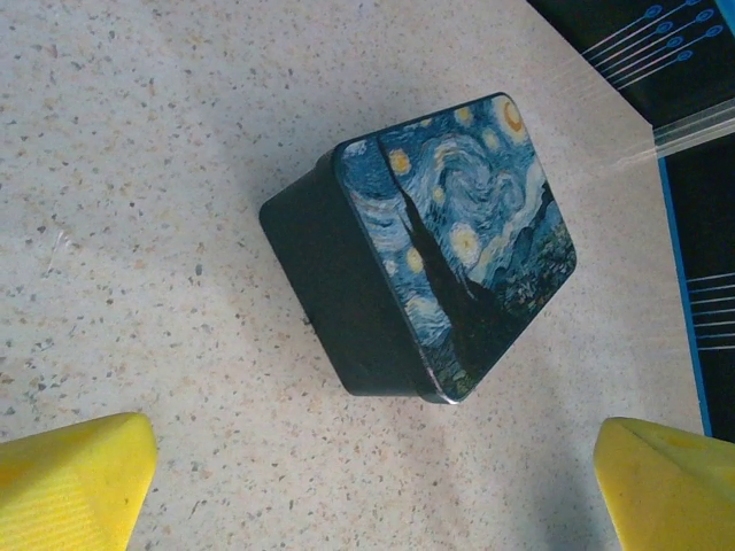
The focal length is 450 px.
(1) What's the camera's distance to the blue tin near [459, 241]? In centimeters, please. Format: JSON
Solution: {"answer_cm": 22.7}
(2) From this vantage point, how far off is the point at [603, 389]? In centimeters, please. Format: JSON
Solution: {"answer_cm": 45.3}
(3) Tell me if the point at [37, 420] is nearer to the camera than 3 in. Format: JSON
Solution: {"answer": false}
